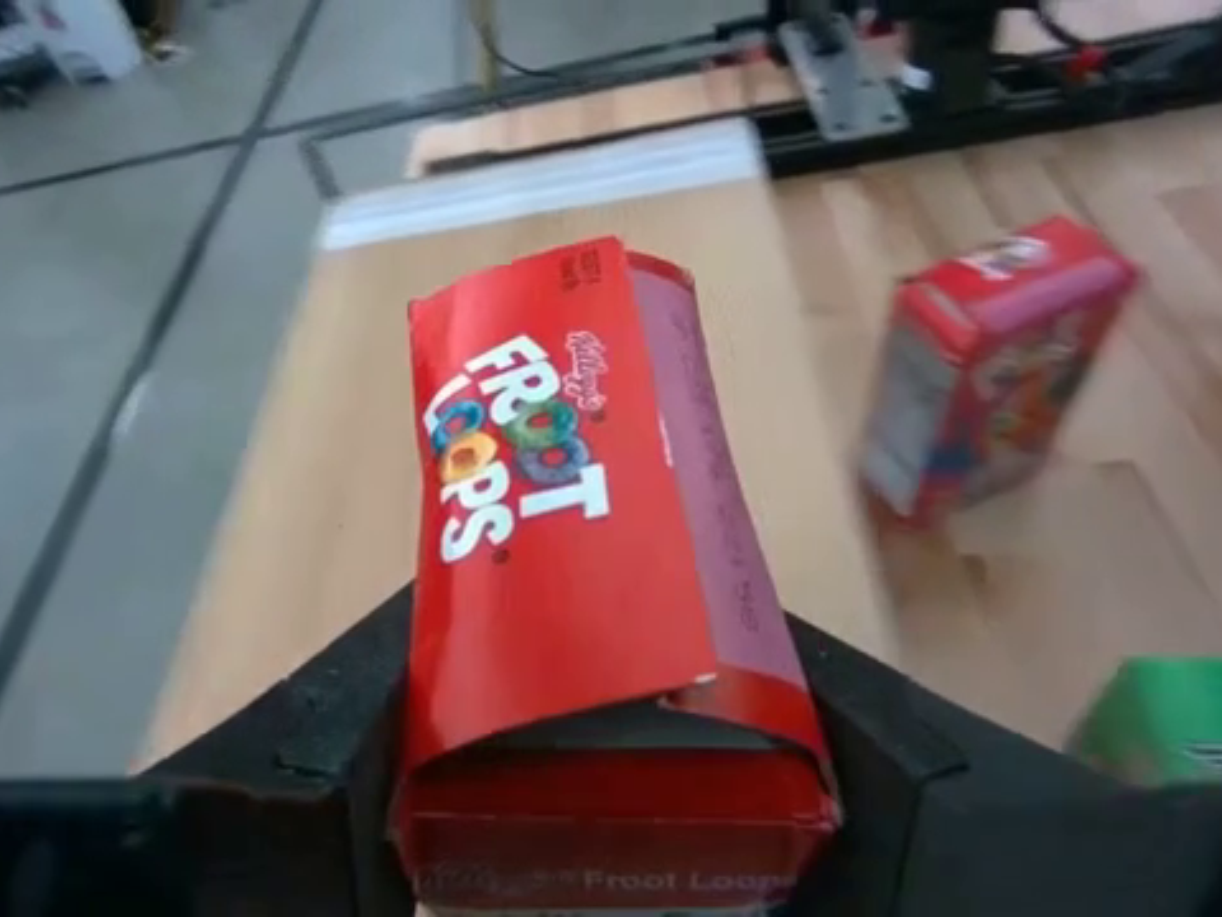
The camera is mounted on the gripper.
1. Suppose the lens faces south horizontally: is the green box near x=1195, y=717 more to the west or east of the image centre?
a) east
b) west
b
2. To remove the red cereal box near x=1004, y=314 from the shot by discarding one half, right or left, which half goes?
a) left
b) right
b
